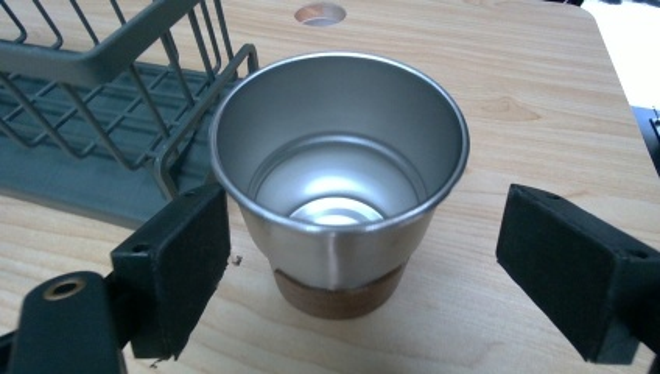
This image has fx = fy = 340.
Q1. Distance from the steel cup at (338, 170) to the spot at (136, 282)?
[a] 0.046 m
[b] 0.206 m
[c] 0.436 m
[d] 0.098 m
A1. [d]

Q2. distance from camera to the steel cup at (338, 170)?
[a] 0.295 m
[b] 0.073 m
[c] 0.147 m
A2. [c]

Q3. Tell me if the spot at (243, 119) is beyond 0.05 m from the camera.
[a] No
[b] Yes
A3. [b]

